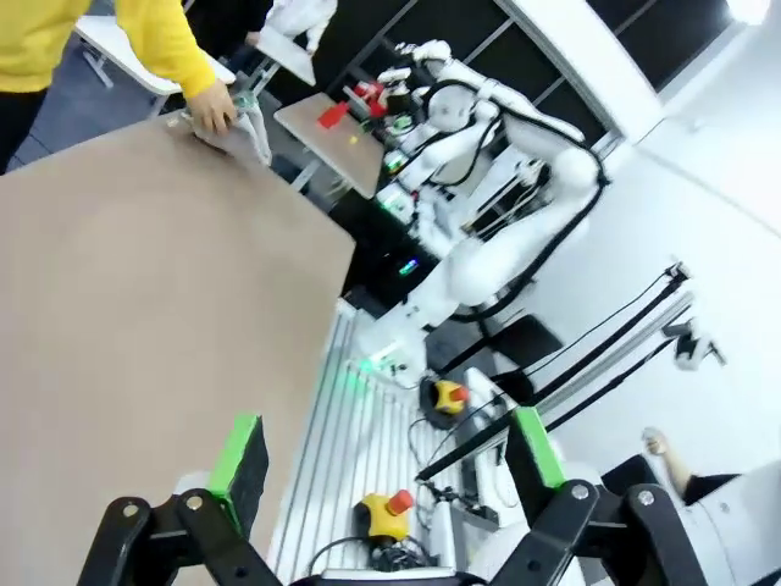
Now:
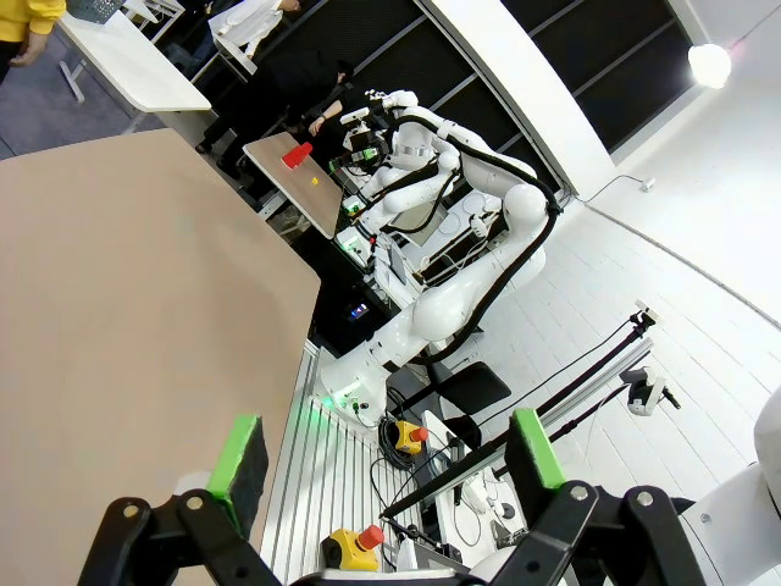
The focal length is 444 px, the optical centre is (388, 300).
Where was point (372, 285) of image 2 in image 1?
[418, 241]
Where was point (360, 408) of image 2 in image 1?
[398, 370]
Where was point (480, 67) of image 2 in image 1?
[515, 12]
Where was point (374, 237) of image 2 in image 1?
[415, 193]
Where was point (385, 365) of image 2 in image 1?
[423, 328]
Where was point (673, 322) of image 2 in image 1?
[725, 269]
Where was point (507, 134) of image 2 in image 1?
[549, 79]
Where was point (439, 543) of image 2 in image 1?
[477, 505]
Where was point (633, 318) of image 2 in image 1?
[668, 271]
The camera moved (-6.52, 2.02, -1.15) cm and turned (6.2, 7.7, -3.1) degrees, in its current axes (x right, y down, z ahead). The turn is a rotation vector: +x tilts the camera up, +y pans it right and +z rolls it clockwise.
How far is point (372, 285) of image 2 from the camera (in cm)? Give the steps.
Same point in image 1: (418, 241)
Lens distortion: small
Corrected for the turn = (418, 241) rotated by (-6.2, -7.7, 3.1) degrees = (360, 290)
Shift in x = 360 - 372 = -12 px
Pixels from centre = 360 - 388 = -28 px
Depth = (focal length * move right - pixels from centre * move ahead) / shift = (444 * (-6.52) - (-28) * (-1.15)) / (-12) = (-2894.88 - 32.2) / (-12) = -2927.08 / (-12) = 243.9 cm
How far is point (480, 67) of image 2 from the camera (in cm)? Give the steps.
Same point in image 1: (515, 12)
Lens distortion: too large to triangulate
Depth ≈ 367.8 cm
